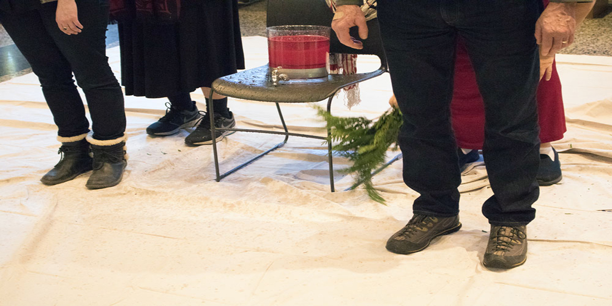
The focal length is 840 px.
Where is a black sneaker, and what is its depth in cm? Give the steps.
Location: (421, 233)
Edge pixels: (386, 247), (458, 218)
Size in pixels = √((458 - 386)² + (247 - 218)²) = 78 px
Physical size ≈ 25.5 cm
Depth = focal length · physical size / size in pixels = 840 · 25.5 / 78 = 274.6 cm
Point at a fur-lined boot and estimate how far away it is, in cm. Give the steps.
Location: (69, 160)
Edge pixels: (52, 184), (86, 134)
Size in pixels = √((86 - 52)² + (184 - 134)²) = 60 px
Physical size ≈ 25.0 cm
Depth = focal length · physical size / size in pixels = 840 · 25.0 / 60 = 350.0 cm
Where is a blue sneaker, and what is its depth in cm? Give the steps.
Location: (173, 121)
Edge pixels: (147, 132), (199, 111)
Size in pixels = √((199 - 147)² + (132 - 111)²) = 56 px
Physical size ≈ 27.1 cm
Depth = focal length · physical size / size in pixels = 840 · 27.1 / 56 = 406.5 cm
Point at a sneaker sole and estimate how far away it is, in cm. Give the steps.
Location: (429, 242)
Edge pixels: (391, 252), (461, 225)
Size in pixels = √((461 - 391)² + (252 - 225)²) = 75 px
Physical size ≈ 25.5 cm
Depth = focal length · physical size / size in pixels = 840 · 25.5 / 75 = 285.6 cm
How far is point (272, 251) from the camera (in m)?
2.816
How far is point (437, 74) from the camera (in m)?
2.546
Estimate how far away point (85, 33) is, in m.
3.165
